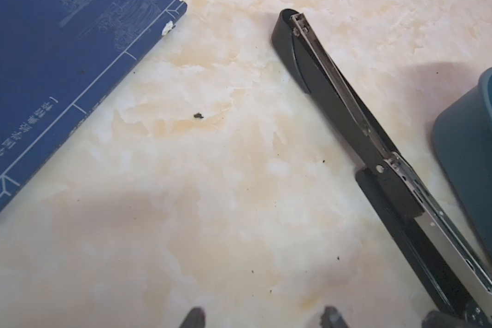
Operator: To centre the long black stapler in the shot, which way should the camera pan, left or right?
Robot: right
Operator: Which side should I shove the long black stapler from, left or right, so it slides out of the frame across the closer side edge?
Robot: left
